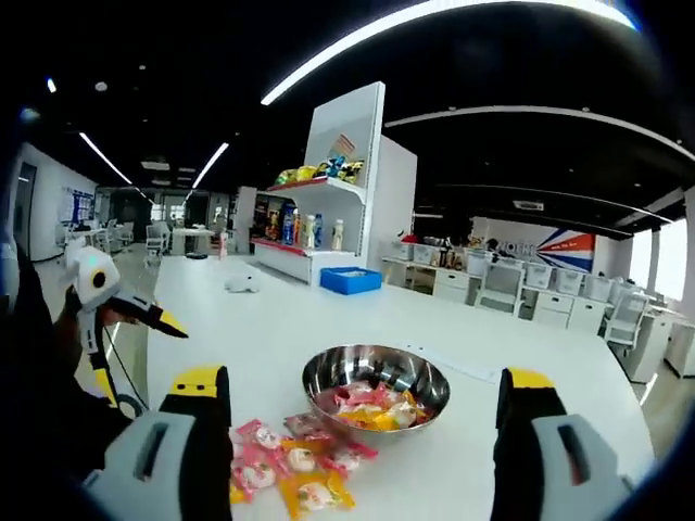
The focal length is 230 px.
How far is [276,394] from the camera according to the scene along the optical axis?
0.320 meters

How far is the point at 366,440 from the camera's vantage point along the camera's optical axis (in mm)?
194

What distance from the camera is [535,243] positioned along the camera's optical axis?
662.0 cm

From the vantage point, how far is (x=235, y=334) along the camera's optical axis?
1.622ft

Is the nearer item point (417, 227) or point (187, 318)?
point (187, 318)

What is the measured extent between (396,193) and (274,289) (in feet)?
9.198

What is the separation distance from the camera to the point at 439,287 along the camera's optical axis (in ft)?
7.936

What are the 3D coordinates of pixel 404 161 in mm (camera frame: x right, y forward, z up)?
(755, 3407, 1625)

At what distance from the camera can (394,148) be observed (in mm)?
3178

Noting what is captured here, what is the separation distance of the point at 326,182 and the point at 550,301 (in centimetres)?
216.9

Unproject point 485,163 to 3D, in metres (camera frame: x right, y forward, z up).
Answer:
(2.387, 3.504, 1.830)

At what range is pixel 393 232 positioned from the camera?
132.42 inches

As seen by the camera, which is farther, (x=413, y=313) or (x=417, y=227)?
(x=417, y=227)

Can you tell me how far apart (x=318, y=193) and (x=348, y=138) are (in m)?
0.451

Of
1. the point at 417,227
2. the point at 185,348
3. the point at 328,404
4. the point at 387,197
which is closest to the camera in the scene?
the point at 328,404

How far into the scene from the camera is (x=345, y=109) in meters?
1.376

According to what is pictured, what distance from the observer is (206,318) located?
21.29 inches

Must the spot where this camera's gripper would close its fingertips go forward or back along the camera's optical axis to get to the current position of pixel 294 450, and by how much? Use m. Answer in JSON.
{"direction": "forward", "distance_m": 0.069}

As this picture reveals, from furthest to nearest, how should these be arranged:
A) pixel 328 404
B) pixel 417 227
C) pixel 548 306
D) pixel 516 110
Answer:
1. pixel 417 227
2. pixel 516 110
3. pixel 548 306
4. pixel 328 404

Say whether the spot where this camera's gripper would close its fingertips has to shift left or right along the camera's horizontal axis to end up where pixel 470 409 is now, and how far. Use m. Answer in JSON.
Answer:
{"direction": "right", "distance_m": 0.189}

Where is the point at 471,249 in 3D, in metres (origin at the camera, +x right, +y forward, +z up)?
(1.176, 2.158, 0.127)

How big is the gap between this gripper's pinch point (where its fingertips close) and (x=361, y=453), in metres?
0.205

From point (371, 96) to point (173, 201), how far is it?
6771 mm

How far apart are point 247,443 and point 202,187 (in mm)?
7603

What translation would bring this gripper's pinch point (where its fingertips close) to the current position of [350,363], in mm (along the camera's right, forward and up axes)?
(-24, 214, -108)

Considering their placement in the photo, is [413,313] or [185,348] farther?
[413,313]

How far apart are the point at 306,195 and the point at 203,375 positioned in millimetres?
1431
